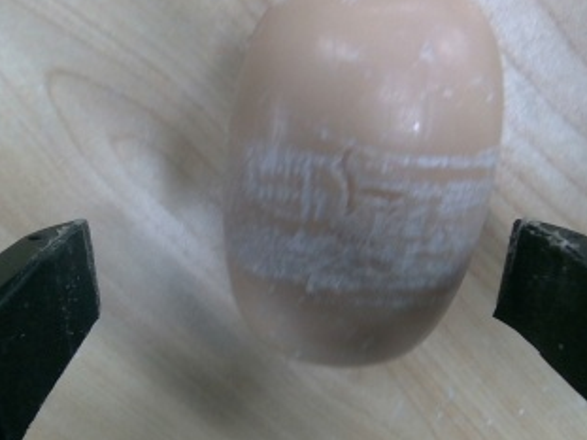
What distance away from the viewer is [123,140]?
0.107 m

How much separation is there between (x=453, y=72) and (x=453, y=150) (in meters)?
0.016

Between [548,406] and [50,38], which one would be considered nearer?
[50,38]

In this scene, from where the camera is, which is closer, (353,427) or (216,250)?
(216,250)

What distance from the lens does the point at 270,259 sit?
81mm

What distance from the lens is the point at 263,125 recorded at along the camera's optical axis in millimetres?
73

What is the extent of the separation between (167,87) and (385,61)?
2.22 inches

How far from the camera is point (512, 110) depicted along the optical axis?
10.1cm

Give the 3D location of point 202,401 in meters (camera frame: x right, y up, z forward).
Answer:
(-0.032, -0.063, 0.141)

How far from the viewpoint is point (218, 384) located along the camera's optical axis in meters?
0.138

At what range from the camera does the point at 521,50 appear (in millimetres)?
96

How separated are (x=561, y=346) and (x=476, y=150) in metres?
0.041

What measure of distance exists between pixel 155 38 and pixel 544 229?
96 mm

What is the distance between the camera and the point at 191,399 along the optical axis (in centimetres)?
14.1

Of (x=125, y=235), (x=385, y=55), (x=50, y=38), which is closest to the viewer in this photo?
(x=385, y=55)

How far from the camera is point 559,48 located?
9.5cm

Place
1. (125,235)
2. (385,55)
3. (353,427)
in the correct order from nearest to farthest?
1. (385,55)
2. (125,235)
3. (353,427)

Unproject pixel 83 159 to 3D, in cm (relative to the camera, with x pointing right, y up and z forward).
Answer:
(-5.8, 1.7, 10.9)

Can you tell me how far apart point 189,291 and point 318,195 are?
0.067 metres

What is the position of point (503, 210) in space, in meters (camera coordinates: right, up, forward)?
(0.055, 0.003, 0.111)

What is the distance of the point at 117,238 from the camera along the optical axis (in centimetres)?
11.9

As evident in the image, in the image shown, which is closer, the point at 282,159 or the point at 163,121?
the point at 282,159

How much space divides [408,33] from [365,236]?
37 millimetres
